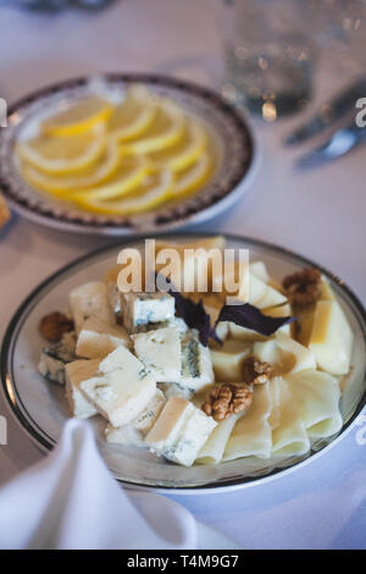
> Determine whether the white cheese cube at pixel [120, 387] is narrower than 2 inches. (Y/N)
Y
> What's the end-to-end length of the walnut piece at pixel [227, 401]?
About 1.0 inches, I think.
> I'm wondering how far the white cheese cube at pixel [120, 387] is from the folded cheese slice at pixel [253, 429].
My estimate is 2.6 inches.
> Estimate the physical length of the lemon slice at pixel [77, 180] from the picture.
2.3 inches end to end.
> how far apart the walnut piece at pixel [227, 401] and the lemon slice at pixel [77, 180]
Looks like 8.5 inches.
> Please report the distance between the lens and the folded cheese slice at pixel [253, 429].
The folded cheese slice at pixel [253, 429] sits about 16.4 inches away.
